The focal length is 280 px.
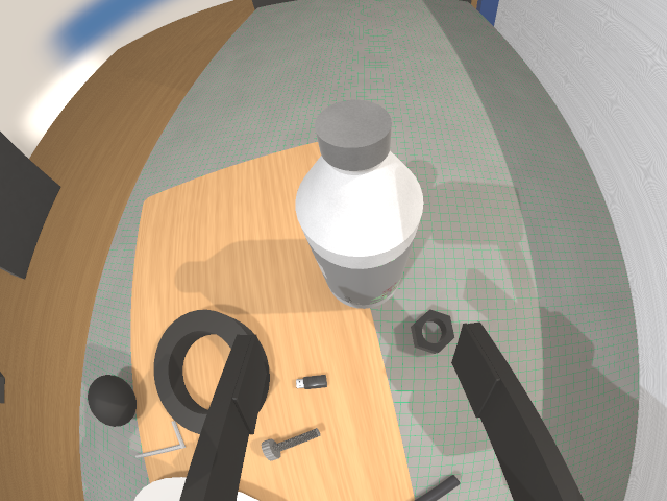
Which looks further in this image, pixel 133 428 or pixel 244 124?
pixel 244 124

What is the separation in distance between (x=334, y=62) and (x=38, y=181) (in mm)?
2382

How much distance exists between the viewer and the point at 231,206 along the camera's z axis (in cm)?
30.6

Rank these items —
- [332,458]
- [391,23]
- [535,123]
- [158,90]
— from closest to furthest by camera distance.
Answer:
[332,458], [535,123], [391,23], [158,90]

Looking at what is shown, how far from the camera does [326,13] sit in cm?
54.9

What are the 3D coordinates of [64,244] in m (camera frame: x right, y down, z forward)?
(-1.690, -0.036, 1.169)

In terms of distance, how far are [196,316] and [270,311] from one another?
0.070 metres

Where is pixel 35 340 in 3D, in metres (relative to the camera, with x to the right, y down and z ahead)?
(-1.800, 0.545, 0.924)

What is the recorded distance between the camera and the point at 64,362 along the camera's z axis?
858 millimetres

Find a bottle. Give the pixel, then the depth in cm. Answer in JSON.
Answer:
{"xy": [359, 205], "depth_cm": 11.9}

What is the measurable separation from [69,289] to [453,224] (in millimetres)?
1755

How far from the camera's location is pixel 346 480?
0.180 metres

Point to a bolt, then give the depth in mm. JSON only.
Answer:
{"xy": [274, 448], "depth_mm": 187}

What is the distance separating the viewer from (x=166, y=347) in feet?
0.725

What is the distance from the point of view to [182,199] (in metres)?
0.322

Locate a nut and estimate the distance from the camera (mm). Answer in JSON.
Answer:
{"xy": [443, 326], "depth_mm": 216}

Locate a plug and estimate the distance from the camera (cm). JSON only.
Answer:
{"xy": [312, 382], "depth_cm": 21.3}

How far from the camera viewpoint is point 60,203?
4.453 feet

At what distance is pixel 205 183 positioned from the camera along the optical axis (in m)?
0.328

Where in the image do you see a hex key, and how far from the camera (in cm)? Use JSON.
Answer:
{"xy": [166, 449], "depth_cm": 19.6}

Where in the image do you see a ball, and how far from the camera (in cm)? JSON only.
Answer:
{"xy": [112, 400], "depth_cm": 18.0}

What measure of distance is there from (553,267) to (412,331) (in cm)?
17.3

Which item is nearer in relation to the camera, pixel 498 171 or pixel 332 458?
pixel 332 458
